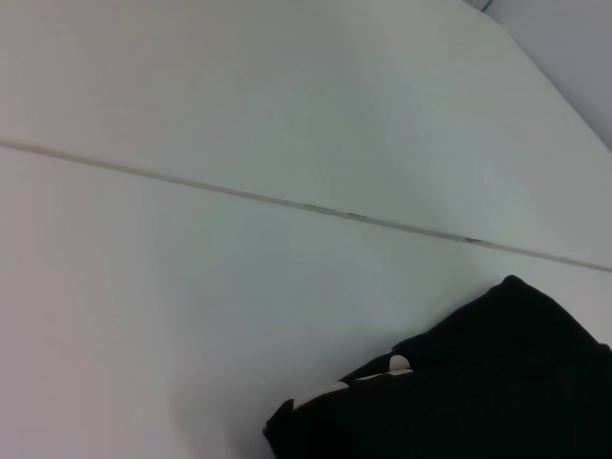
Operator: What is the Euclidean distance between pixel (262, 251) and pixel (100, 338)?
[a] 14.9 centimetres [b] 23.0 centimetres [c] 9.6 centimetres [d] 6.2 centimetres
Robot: [c] 9.6 centimetres
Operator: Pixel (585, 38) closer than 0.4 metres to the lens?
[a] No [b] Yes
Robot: [a] No
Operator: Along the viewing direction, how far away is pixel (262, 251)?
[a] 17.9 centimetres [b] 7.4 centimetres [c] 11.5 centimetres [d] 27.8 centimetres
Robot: [d] 27.8 centimetres
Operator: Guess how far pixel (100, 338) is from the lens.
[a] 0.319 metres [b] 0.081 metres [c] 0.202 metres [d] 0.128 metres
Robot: [c] 0.202 metres
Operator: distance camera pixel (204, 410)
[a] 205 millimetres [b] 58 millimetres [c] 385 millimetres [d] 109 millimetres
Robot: [a] 205 millimetres
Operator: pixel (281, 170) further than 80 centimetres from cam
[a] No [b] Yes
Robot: [a] No
